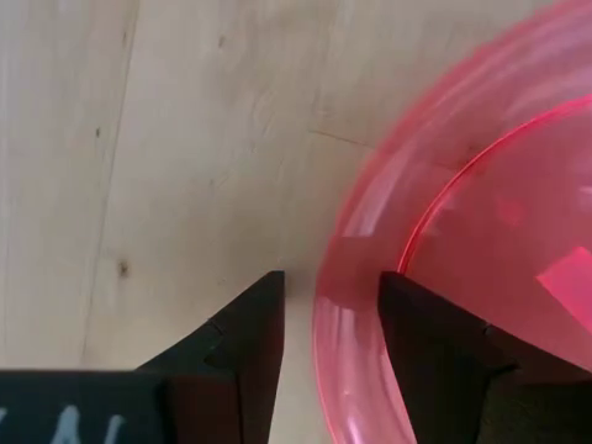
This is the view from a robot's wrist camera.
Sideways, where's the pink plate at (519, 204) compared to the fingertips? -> 4.2 cm right
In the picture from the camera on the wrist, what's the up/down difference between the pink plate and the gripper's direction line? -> 2.8 cm up
